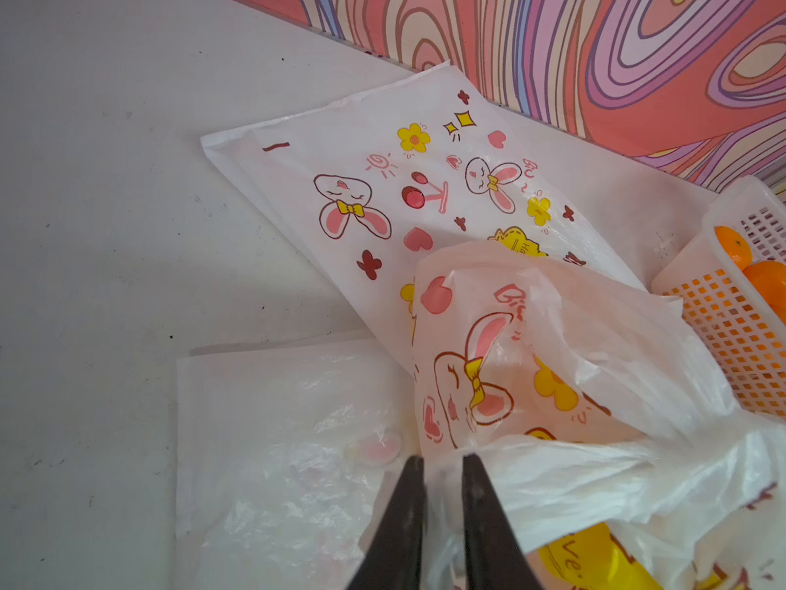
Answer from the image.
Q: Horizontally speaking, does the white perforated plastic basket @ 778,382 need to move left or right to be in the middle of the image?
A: left
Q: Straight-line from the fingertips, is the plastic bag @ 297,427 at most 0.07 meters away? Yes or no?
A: No
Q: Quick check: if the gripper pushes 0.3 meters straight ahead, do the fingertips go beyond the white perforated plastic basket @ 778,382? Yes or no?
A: Yes
